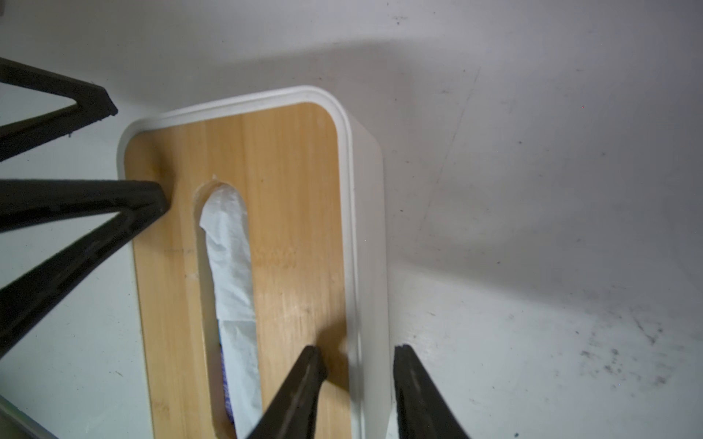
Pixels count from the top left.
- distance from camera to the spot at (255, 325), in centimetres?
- 10.9 centimetres
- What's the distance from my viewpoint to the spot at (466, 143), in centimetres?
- 13.0 centimetres
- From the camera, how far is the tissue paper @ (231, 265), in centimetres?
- 11.0 centimetres
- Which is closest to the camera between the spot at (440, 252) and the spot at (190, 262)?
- the spot at (190, 262)
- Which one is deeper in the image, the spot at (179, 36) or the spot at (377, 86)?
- the spot at (179, 36)
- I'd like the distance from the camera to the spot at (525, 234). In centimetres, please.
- 12.6 centimetres
